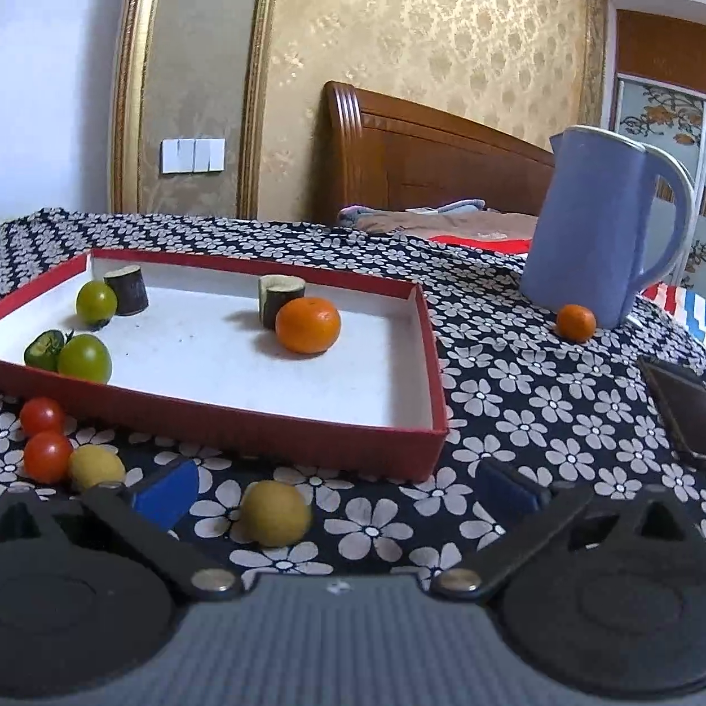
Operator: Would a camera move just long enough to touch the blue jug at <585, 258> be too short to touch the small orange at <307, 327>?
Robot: no
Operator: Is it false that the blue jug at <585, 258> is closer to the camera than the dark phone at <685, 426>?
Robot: yes
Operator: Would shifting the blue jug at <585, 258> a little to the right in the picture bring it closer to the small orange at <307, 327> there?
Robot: no
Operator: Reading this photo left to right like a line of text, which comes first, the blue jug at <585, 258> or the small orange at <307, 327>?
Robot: the small orange
